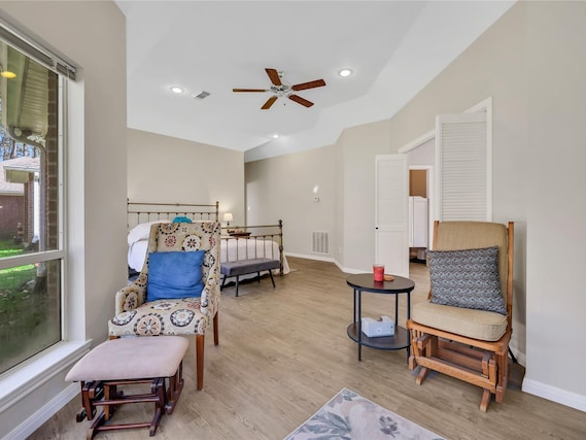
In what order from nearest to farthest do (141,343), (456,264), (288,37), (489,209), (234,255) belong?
(141,343), (456,264), (489,209), (288,37), (234,255)

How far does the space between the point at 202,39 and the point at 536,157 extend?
312cm

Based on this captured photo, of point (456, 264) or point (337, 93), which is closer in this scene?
point (456, 264)

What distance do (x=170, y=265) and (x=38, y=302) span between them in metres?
0.79

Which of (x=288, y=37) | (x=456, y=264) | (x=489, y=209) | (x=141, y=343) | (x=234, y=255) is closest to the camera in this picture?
(x=141, y=343)

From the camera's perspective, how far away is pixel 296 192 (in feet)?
23.8

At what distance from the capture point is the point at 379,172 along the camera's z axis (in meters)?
4.58

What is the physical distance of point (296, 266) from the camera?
236 inches

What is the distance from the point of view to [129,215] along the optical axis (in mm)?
5088

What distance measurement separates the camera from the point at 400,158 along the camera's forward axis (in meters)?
4.42

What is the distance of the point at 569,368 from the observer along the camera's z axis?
1.64m

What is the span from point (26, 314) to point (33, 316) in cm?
5

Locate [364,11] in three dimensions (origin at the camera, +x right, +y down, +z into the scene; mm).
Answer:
(650, -1904, 2532)

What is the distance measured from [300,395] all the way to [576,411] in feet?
5.19

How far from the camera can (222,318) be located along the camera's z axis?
301 cm

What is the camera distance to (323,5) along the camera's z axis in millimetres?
2466

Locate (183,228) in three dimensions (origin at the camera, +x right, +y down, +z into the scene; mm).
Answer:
(-959, 73, 2411)

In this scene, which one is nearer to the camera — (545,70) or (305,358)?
(545,70)

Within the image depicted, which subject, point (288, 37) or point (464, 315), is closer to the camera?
point (464, 315)

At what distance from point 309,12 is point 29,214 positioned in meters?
2.71

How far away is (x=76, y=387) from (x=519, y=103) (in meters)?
3.73

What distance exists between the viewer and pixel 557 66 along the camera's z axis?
5.41 feet

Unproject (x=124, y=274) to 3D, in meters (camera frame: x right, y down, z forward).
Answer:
(-1.39, 0.45, 2.26)
